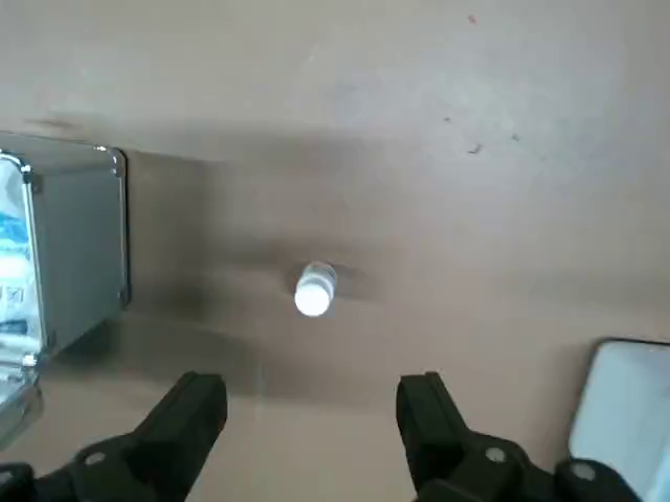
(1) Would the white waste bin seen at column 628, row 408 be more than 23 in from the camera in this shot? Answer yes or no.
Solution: no
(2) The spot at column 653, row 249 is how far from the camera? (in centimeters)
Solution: 36.9 cm
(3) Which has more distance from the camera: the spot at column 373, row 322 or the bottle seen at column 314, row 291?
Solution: the spot at column 373, row 322
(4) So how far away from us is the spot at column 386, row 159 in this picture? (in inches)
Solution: 14.3 in
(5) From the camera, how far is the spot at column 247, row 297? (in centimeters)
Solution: 41.2 cm
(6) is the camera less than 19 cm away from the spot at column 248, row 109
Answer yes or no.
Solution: no
